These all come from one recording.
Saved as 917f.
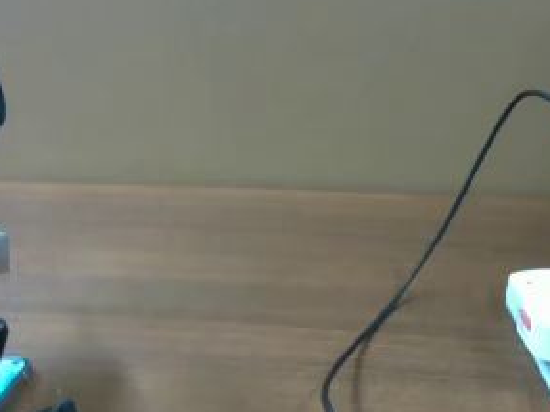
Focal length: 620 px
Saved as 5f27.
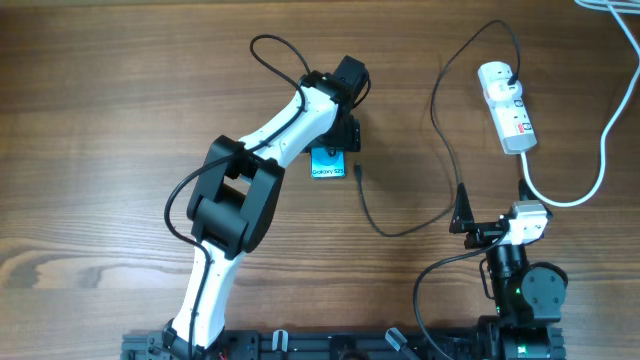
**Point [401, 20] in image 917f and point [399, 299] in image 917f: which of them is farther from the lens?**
Point [401, 20] in image 917f.

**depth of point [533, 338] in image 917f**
Around 345 mm.

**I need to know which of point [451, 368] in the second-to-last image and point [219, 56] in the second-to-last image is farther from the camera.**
Point [219, 56] in the second-to-last image.

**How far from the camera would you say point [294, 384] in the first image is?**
Around 380 mm.

